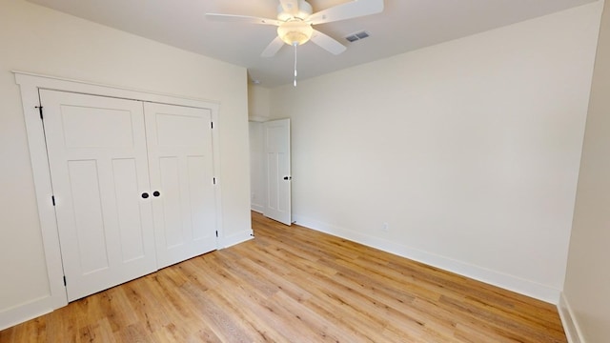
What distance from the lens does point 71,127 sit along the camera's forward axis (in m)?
2.24

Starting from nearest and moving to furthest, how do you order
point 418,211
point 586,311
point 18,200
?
point 586,311
point 18,200
point 418,211

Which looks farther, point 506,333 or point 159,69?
point 159,69

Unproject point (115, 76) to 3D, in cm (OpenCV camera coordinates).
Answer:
(-201, -101, 246)

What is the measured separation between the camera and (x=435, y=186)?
2912 millimetres

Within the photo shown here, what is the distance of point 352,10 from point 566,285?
304cm

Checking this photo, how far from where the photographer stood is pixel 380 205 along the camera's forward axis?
3436 mm

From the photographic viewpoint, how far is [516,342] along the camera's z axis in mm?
1820

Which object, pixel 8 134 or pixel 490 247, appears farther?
pixel 490 247

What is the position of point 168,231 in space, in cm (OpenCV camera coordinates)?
(-175, 76, 297)

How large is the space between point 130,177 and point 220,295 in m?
1.66

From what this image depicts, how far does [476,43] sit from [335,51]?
162 centimetres

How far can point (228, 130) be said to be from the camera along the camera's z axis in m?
3.48

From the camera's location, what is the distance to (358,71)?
3.47m

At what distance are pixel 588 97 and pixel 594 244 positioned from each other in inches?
50.1

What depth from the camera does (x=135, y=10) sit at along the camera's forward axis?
2.10m

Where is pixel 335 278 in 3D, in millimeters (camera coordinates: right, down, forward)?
(354, 1263, 2732)

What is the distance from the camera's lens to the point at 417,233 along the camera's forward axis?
310cm

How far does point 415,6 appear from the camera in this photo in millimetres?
2012

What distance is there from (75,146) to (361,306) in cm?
319

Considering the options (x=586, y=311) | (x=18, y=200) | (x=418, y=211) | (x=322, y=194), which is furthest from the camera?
(x=322, y=194)

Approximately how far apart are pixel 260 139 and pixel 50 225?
11.5 ft

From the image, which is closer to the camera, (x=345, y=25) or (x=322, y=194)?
(x=345, y=25)
